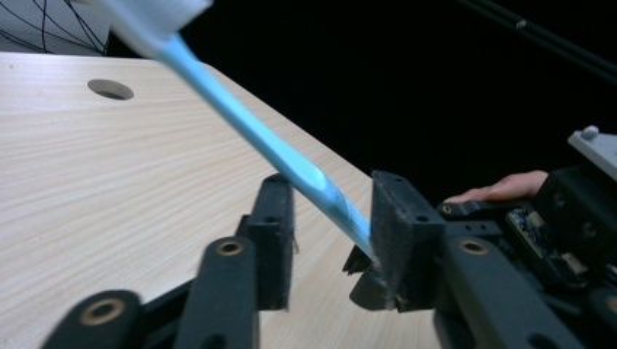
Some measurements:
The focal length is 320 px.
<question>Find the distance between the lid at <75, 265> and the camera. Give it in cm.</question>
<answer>can't see any lid</answer>
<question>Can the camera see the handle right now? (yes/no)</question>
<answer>yes</answer>
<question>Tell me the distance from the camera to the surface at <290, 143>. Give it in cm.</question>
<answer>50.1 centimetres</answer>
